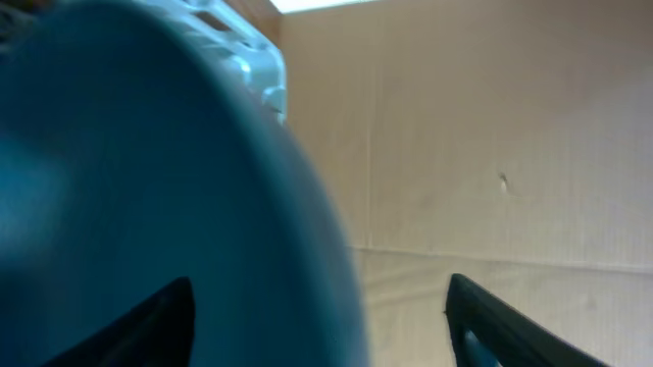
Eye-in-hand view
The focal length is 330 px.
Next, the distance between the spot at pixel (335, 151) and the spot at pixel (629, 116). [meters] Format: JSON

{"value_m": 0.397}

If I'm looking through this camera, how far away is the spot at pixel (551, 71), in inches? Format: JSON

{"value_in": 17.7}

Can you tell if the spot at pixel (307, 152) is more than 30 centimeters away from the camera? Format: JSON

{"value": true}

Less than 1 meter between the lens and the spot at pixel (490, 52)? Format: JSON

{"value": true}

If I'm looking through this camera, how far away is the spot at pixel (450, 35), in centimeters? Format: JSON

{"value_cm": 49.2}

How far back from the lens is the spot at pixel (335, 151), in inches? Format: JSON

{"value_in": 21.8}

